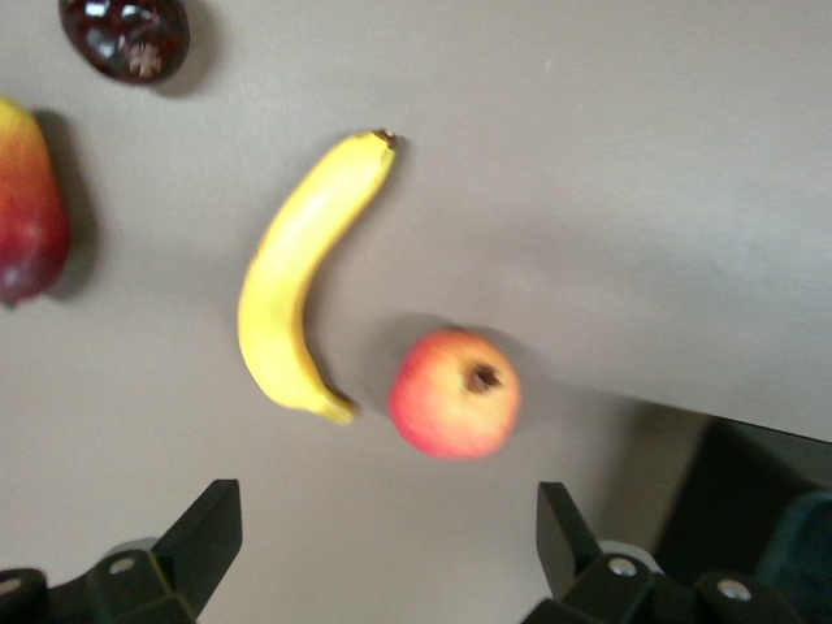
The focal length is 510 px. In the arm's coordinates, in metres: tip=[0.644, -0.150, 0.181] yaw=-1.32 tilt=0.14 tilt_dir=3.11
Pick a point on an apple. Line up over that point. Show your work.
Apple: pixel (455, 390)
Spot straight below the gripper: (410, 378)
Offset right in the picture ≈ 0.026 m
Offset up in the picture ≈ -0.004 m
Picture right, in the arm's axes = (cos(yaw), sin(yaw)) = (cos(-1.32), sin(-1.32)) = (0.248, -0.969)
Picture up, in the arm's axes = (-sin(yaw), cos(yaw)) = (0.969, 0.248)
Move = offset right × picture right + offset up × picture up = 0.026 × (0.248, -0.969) + (-0.004) × (0.969, 0.248) = (0.003, -0.026) m
Goal = tip + move = (0.644, -0.150) + (0.003, -0.026) = (0.647, -0.176) m
Length of the move = √(0.003² + (-0.026)²) = 0.026 m
Lined up before moving (within 0.02 m)? 0.026 ≥ 0.02, so no
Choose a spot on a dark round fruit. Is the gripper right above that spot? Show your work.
Dark round fruit: pixel (134, 39)
Spot straight below the gripper: (410, 378)
Offset right in the picture ≈ -0.141 m
Offset up in the picture ≈ 0.183 m
Picture right, in the arm's axes = (cos(yaw), sin(yaw)) = (cos(-1.32), sin(-1.32)) = (0.248, -0.969)
Picture up, in the arm's axes = (-sin(yaw), cos(yaw)) = (0.969, 0.248)
Move = offset right × picture right + offset up × picture up = -0.141 × (0.248, -0.969) + 0.183 × (0.969, 0.248) = (0.142, 0.182) m
Goal = tip + move = (0.644, -0.150) + (0.142, 0.182) = (0.786, 0.032) m
Length of the move = √(0.142² + 0.182²) = 0.231 m
Lined up (within 0.02 m)? 0.231 ≥ 0.02, so no
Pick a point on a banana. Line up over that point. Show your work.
Banana: pixel (333, 194)
Spot straight below the gripper: (410, 378)
Offset right in the picture ≈ -0.043 m
Offset up in the picture ≈ 0.102 m
Picture right, in the arm's axes = (cos(yaw), sin(yaw)) = (cos(-1.32), sin(-1.32)) = (0.248, -0.969)
Picture up, in the arm's axes = (-sin(yaw), cos(yaw)) = (0.969, 0.248)
Move = offset right × picture right + offset up × picture up = -0.043 × (0.248, -0.969) + 0.102 × (0.969, 0.248) = (0.088, 0.067) m
Goal = tip + move = (0.644, -0.150) + (0.088, 0.067) = (0.732, -0.083) m
Length of the move = √(0.088² + 0.067²) = 0.111 m
Lined up before moving (within 0.02 m)? 0.111 ≥ 0.02, so no
